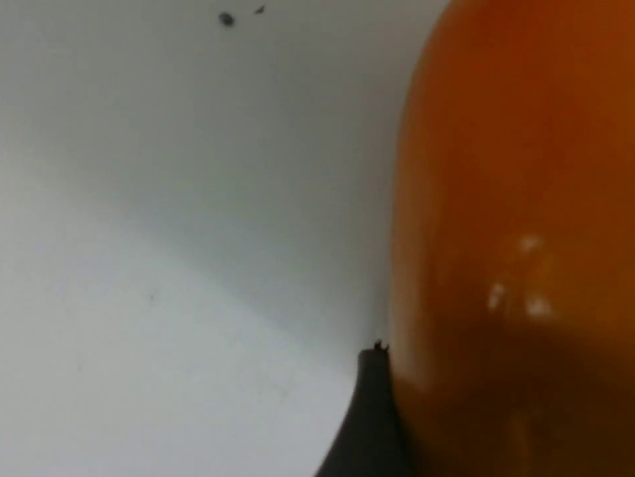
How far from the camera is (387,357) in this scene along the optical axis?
0.107 m

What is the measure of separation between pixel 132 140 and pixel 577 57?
8.9 centimetres

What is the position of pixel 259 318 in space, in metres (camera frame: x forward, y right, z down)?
(0.137, -0.013, 0.018)

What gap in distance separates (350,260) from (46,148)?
0.232 ft

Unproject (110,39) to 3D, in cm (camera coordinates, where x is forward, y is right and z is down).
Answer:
(12.3, -4.2, -4.0)

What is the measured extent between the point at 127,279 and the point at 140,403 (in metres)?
0.033

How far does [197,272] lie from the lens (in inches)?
5.33

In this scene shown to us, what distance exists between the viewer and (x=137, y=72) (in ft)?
0.406

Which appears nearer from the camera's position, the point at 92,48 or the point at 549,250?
the point at 549,250

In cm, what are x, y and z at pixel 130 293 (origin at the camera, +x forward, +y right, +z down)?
(13.9, -4.3, 1.3)

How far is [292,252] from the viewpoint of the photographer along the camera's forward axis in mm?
132

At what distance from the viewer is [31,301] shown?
14.3cm

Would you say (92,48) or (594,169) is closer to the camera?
(594,169)

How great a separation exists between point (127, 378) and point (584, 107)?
0.118 meters

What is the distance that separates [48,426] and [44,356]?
0.020m

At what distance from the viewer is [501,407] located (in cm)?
7.9

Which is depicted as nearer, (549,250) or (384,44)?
(549,250)

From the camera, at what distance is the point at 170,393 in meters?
0.146

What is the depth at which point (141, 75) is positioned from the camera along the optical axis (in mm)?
124

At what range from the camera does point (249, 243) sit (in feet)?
0.434

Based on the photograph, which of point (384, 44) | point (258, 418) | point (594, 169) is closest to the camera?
point (594, 169)

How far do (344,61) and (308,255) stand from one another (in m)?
0.041

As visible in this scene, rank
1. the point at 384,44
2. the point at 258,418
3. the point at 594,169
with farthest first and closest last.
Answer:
the point at 258,418 → the point at 384,44 → the point at 594,169
